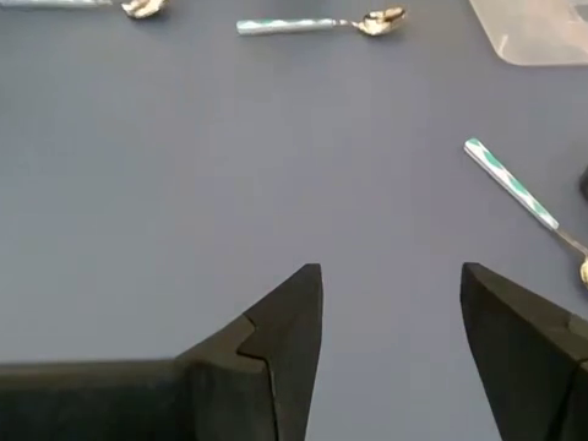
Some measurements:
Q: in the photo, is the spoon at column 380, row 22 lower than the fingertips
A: no
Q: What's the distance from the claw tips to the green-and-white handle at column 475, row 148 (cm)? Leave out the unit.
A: 25.7
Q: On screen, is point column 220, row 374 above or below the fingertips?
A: below
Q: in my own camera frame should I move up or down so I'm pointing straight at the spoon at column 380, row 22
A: up
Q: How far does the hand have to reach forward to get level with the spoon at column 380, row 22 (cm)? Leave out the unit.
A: 37.1
